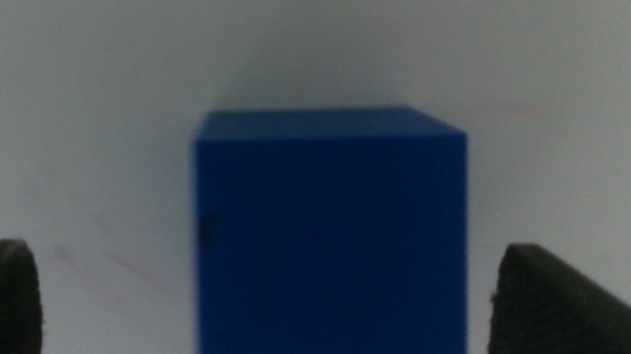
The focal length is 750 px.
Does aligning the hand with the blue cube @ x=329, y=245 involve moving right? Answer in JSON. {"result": true}
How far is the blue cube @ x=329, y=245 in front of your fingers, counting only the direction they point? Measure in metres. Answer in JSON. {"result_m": 0.018}
